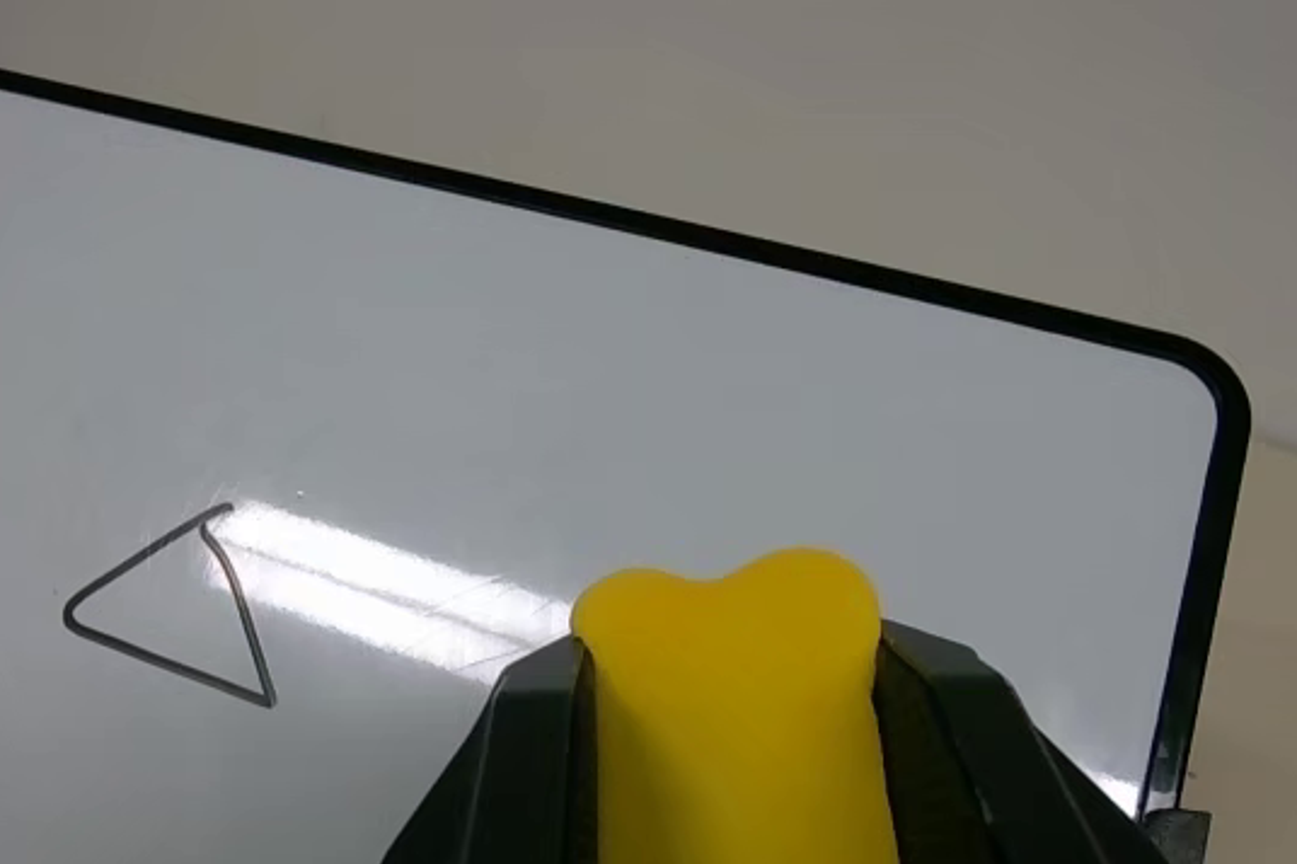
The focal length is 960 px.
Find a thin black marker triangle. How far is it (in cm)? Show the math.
Position in the image: (262, 698)
Edge pixels: (96, 641), (247, 605)
Apparent size = sqrt((247 - 96)**2 + (641 - 605)**2) = 155 px
Real size ~ 2.7 cm
Depth = focal length * real size / apparent size = 960 * 2.7 / 155 = 16.7 cm
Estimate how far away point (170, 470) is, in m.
0.170
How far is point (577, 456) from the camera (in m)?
0.161
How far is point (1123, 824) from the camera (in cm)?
6.7
